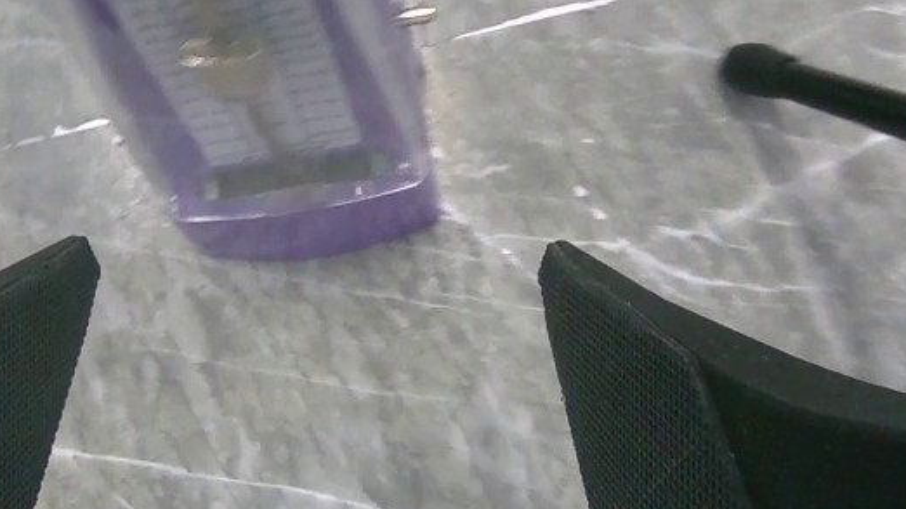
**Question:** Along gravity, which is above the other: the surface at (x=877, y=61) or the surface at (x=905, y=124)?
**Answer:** The surface at (x=905, y=124).

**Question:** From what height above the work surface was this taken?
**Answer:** Around 28.4 cm.

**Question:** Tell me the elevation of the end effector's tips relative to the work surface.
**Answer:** Around 13.4 cm.

